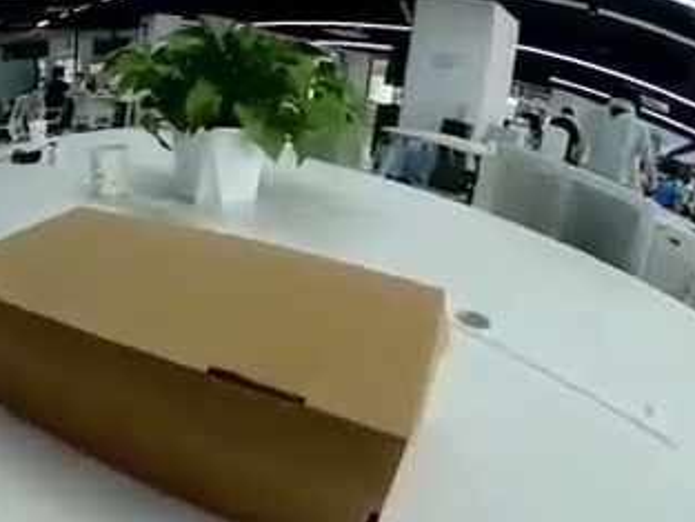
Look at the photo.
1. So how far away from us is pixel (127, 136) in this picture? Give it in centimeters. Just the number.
149.0
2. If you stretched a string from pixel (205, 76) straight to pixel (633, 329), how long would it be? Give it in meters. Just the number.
0.697
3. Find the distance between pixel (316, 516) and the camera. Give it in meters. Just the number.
0.181
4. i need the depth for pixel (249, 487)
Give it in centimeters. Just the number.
18.7
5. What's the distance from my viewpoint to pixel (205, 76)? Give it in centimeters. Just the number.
61.6
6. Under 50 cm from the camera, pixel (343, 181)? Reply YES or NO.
NO.
